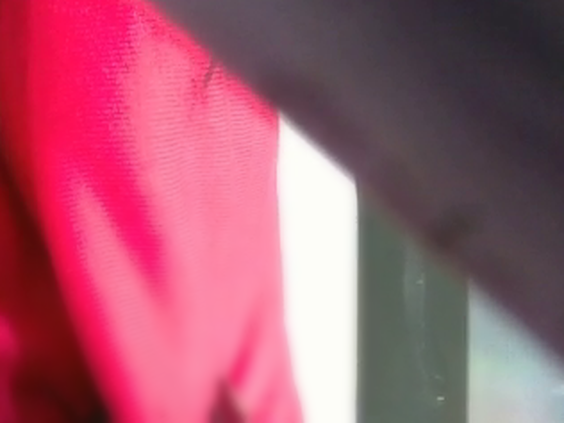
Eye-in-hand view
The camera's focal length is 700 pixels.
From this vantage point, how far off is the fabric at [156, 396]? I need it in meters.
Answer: Roughly 0.103 metres.
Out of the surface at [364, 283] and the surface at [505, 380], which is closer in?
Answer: The surface at [364, 283] is nearer the lens.
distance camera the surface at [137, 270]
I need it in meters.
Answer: Approximately 0.108 metres.
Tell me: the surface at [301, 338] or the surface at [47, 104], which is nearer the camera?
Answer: The surface at [47, 104] is in front.
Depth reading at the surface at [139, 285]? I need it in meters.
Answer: 0.108 metres.
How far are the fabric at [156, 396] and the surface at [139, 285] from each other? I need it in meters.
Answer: Looks like 0.018 metres.
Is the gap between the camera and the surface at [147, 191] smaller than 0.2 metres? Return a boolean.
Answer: true
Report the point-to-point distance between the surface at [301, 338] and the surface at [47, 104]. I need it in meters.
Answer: 0.136 metres or so.
